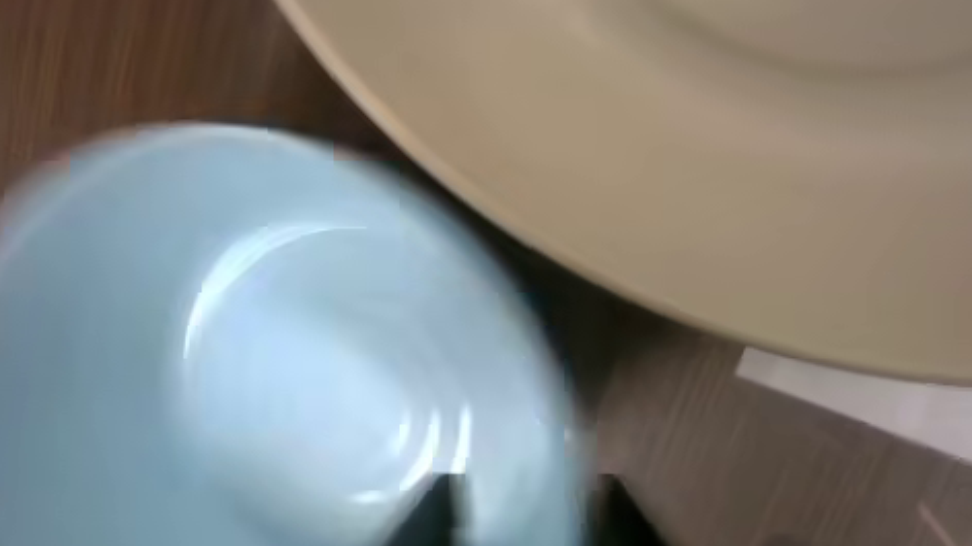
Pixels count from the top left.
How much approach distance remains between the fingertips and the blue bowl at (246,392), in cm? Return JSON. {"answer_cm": 4.9}
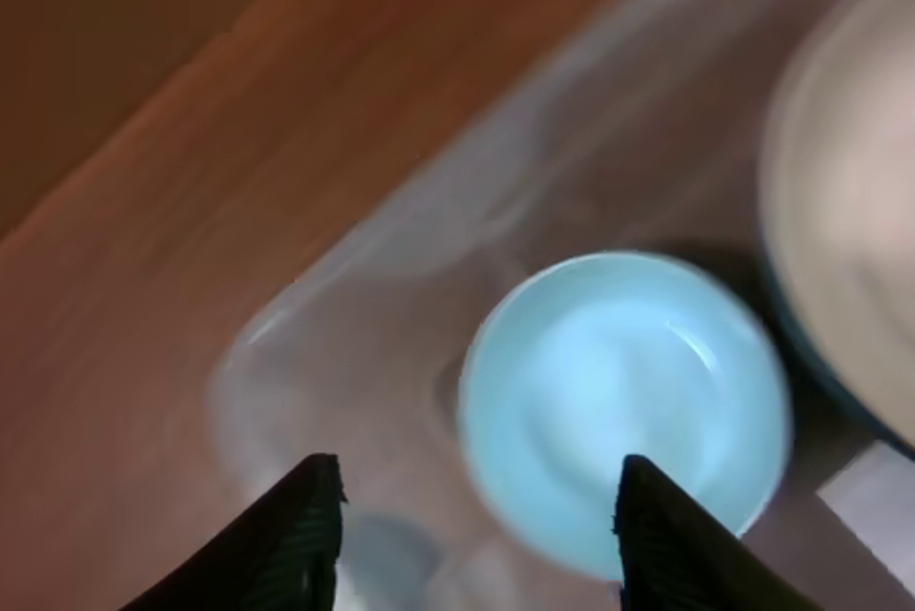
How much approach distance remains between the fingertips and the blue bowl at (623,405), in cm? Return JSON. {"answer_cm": 14.4}
